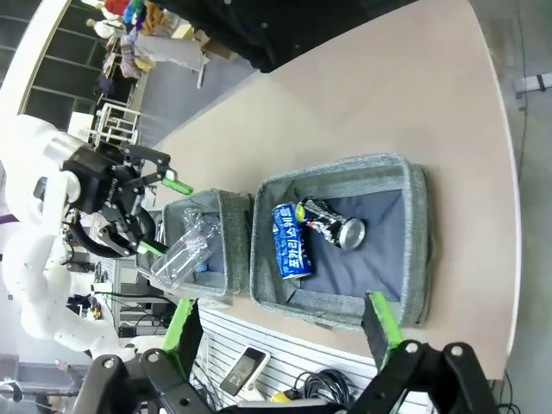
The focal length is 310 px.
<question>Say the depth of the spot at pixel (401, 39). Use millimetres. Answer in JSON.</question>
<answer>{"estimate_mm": 450}</answer>
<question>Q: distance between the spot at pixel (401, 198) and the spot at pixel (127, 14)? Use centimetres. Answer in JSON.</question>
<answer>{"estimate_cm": 275.8}</answer>
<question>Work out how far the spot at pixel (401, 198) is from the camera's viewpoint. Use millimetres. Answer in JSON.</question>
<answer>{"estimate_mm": 424}</answer>
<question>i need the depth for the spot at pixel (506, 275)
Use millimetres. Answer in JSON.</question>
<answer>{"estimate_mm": 302}</answer>
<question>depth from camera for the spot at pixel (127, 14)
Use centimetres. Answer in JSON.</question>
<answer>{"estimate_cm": 206.1}</answer>
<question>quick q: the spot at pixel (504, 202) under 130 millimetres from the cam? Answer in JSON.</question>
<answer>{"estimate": false}</answer>
